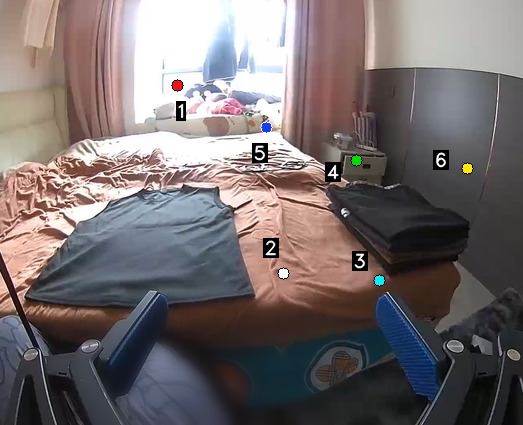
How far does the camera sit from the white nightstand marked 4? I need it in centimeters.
168.0 cm

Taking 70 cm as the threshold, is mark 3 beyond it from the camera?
no

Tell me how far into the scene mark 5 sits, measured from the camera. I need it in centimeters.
195.2 cm

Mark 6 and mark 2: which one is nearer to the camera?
mark 2

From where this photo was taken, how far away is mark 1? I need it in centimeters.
241.3 cm

